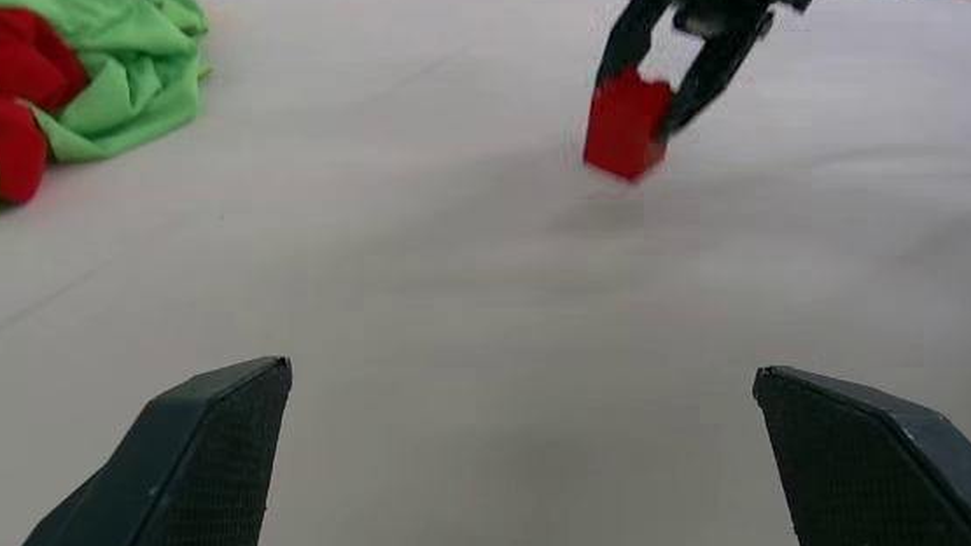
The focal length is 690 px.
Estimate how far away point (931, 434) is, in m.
0.071
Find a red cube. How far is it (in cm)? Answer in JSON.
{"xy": [628, 123], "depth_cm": 33.2}
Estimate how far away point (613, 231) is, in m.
0.315
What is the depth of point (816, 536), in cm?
8.4
